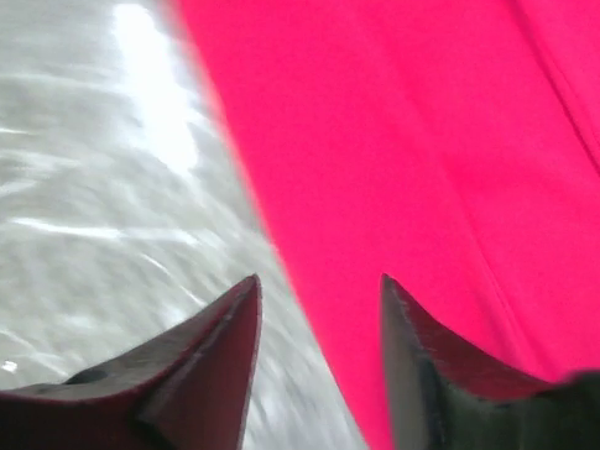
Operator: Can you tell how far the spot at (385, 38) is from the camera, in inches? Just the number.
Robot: 9.8
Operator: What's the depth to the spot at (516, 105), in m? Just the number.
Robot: 0.245
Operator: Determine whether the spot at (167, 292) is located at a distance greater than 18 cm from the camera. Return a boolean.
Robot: True
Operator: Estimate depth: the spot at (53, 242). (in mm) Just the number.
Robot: 278
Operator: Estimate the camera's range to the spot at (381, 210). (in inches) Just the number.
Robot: 10.0
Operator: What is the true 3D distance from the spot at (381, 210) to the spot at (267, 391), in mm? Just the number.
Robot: 119
